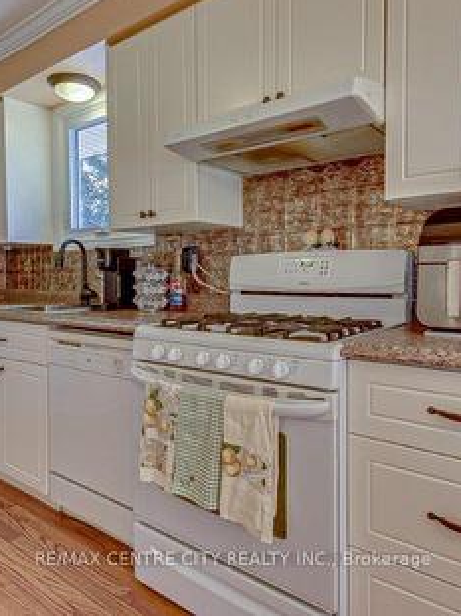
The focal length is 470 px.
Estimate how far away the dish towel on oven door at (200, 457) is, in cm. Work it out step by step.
Edges: (201, 388), (196, 505)
Physical size: about 35.8 cm
Size in pixels = sqrt((201 - 196)^2 + (505 - 388)^2) = 117 px
Distance = focal length * physical size / size in pixels = 470 * 35.8 / 117 = 143.8 cm
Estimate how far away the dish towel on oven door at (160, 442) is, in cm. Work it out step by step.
Edges: (160, 381), (156, 486)
Physical size: about 34.5 cm
Size in pixels = sqrt((160 - 156)^2 + (486 - 381)^2) = 105 px
Distance = focal length * physical size / size in pixels = 470 * 34.5 / 105 = 154.4 cm
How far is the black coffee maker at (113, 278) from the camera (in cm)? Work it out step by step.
Edges: (116, 248), (116, 308)
Physical size: about 32.9 cm
Size in pixels = 308 - 248 = 60 px
Distance = focal length * physical size / size in pixels = 470 * 32.9 / 60 = 257.7 cm
